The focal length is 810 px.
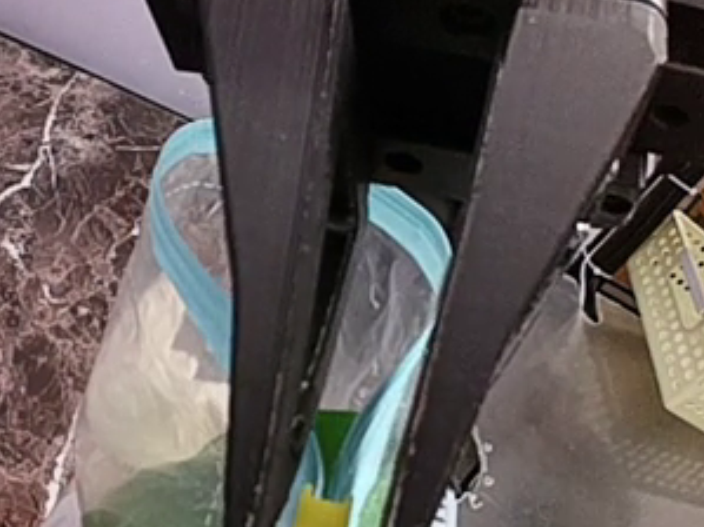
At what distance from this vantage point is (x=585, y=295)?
79.4 cm

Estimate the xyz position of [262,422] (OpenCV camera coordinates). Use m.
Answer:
(-0.011, 0.020, 0.100)

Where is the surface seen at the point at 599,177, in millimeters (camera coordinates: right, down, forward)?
(32, -11, 101)

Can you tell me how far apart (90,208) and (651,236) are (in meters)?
0.54

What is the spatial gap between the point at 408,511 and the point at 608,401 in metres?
0.64

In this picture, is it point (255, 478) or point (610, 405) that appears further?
point (610, 405)

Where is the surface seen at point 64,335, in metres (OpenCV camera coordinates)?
(-0.167, 0.042, 0.449)

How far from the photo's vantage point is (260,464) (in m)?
0.10

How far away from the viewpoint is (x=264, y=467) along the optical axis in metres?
0.10

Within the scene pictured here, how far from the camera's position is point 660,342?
0.73 meters

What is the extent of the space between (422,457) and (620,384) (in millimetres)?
671

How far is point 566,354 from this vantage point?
27.74 inches

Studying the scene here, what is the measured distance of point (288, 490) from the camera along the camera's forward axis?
106 mm

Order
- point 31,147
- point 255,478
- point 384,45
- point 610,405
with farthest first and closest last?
point 610,405 → point 31,147 → point 384,45 → point 255,478

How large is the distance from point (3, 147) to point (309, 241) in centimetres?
49.8

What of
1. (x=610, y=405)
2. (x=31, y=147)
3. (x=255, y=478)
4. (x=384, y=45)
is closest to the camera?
(x=255, y=478)

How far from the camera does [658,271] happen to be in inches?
29.92

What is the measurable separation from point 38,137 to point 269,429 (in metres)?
0.52

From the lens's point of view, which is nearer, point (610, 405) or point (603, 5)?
point (603, 5)

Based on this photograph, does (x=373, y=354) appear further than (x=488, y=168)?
Yes

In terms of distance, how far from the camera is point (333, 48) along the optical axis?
10.5cm

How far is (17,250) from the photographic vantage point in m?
0.47
